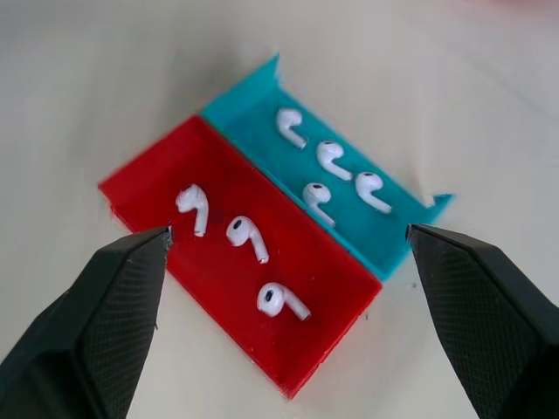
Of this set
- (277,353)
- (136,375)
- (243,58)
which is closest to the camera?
(136,375)

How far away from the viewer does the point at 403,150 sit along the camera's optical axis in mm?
267

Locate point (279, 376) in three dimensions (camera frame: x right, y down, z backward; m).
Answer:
(0.002, 0.090, -0.185)

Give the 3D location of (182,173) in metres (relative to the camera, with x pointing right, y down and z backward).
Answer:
(-0.061, -0.023, -0.228)

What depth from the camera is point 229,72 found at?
0.276m

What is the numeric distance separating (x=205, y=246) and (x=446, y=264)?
159 mm

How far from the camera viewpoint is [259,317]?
0.203 m

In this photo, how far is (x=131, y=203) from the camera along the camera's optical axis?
0.215 meters

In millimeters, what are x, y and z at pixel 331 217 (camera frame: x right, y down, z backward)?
(36, 6, -230)

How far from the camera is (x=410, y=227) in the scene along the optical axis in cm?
10.6

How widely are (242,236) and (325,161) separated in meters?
0.080

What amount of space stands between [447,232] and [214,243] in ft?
0.499

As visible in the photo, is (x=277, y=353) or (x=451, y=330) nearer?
(x=451, y=330)

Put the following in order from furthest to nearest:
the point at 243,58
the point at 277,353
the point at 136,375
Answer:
the point at 243,58 → the point at 277,353 → the point at 136,375

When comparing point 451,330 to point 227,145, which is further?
point 227,145

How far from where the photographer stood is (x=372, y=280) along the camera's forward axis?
19.5 centimetres

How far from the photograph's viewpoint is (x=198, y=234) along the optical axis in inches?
8.46

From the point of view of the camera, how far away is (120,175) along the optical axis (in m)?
0.199

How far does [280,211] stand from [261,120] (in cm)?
7.4

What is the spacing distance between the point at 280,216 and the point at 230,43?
159 mm

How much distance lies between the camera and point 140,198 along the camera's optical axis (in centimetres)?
21.8

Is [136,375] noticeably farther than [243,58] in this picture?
No

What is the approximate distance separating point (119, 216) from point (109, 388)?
16.2 centimetres
